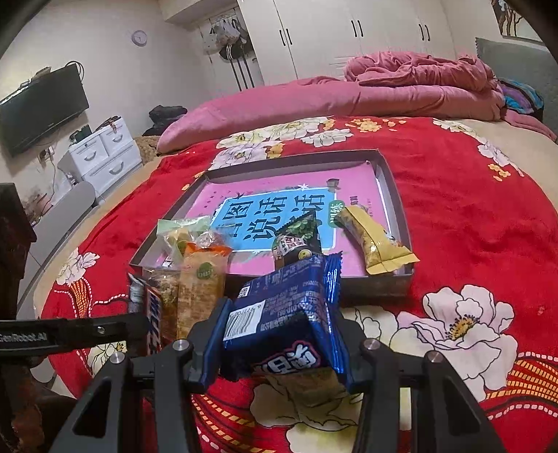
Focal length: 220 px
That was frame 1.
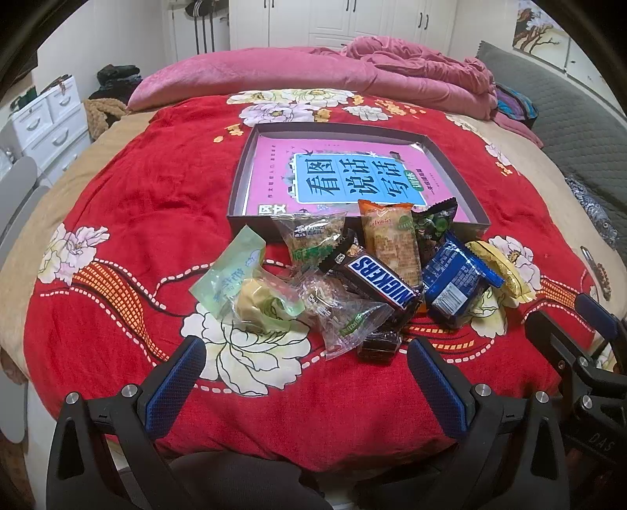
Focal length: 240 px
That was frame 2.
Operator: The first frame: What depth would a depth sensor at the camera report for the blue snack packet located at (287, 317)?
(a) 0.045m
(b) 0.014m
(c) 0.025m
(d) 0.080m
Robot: d
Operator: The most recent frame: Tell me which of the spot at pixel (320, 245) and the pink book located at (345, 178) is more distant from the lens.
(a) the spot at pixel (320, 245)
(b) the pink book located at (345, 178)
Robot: b
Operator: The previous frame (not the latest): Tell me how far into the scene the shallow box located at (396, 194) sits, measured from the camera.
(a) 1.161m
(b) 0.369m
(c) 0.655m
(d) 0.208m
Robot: d
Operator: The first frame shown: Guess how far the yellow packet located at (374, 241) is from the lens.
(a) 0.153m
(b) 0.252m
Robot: a
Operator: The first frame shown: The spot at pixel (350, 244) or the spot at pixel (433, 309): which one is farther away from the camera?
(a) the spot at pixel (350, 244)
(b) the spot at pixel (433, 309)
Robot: a
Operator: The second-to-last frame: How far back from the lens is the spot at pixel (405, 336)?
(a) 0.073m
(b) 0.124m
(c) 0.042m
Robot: b
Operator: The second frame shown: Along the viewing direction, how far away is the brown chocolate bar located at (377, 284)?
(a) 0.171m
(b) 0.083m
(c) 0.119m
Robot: a
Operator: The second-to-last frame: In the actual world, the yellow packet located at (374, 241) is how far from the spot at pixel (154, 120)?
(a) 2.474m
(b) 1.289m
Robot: a
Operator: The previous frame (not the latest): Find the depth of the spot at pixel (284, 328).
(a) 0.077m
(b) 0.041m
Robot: a
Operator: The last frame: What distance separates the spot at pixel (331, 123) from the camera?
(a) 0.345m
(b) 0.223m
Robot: a
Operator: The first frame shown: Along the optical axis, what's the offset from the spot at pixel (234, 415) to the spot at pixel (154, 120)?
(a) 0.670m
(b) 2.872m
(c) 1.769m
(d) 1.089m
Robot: c
